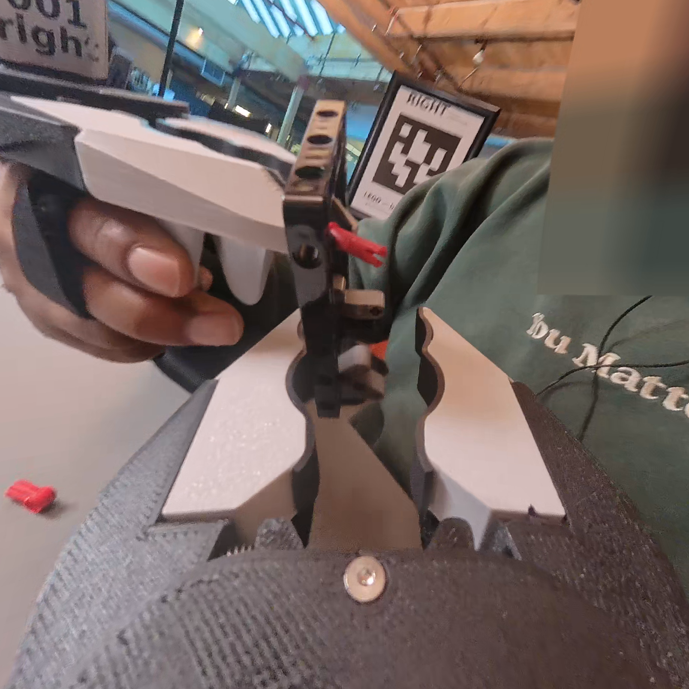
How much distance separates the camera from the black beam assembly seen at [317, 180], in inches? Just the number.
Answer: 3.0
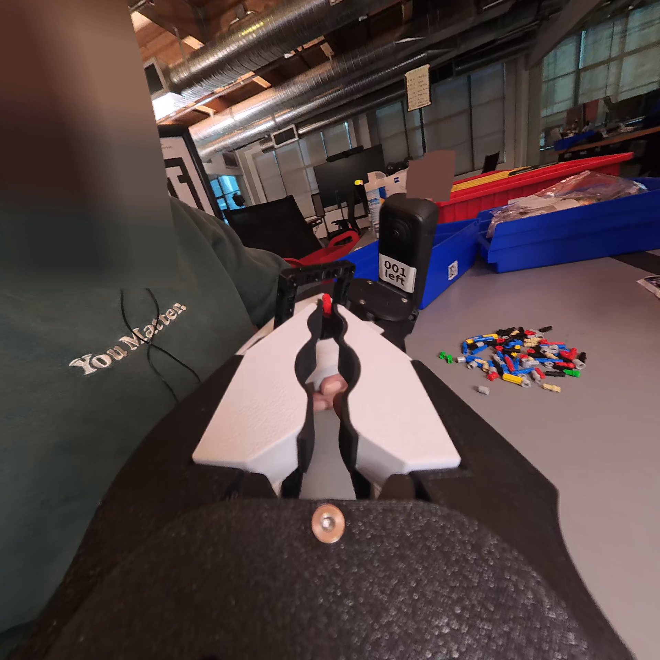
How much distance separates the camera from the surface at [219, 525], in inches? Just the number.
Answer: 1.9
